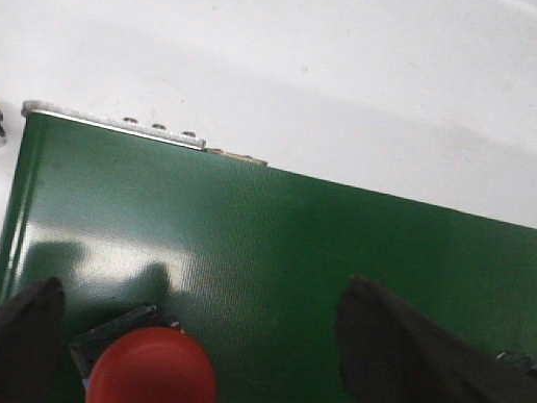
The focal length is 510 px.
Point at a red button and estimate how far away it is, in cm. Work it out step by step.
Location: (149, 392)
Opposite edges: (85, 395), (216, 395)
Size in the image = 216 - 85 = 131 px
True size: about 4.0 cm
Depth = focal length * true size / size in the image = 510 * 4.0 / 131 = 15.6 cm
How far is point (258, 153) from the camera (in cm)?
31.5
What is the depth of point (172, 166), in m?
0.231
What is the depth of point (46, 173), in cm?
21.5
